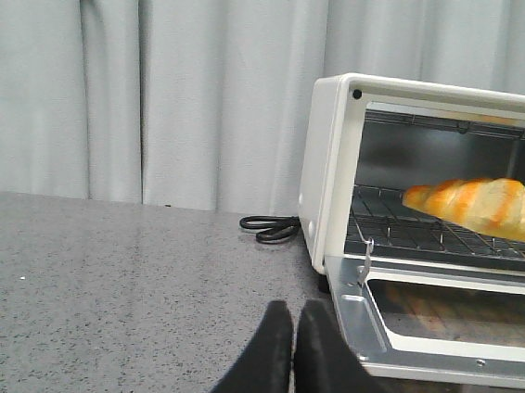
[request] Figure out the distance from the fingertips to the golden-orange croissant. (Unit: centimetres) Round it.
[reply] roughly 34 centimeters
